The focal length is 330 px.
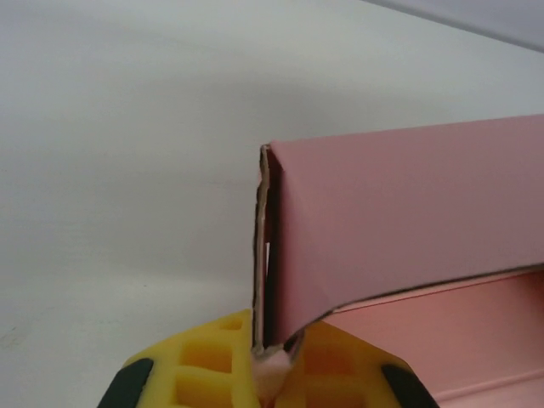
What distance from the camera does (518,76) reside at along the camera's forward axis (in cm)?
45.6

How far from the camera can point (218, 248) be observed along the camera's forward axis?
0.792ft

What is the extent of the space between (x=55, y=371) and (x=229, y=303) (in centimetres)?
10.6

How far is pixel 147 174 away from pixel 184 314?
105mm

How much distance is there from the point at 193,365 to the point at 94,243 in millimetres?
182

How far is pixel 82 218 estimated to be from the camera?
0.727 feet

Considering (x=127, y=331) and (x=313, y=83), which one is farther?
(x=313, y=83)

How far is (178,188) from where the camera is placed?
0.250 metres

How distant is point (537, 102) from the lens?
17.50 inches

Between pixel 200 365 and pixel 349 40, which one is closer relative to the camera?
pixel 200 365

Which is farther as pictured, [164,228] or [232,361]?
[164,228]

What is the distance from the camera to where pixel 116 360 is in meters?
0.197

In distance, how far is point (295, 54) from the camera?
0.343 meters

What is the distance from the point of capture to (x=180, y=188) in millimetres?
250

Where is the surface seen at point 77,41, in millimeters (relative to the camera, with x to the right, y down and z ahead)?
(-158, -135, 273)

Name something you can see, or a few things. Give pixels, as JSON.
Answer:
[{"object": "upright pink side wall", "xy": [399, 221]}]

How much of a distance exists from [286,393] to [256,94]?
0.285 metres

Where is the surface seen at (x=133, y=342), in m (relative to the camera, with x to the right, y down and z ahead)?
(-0.083, 0.085, 0.203)
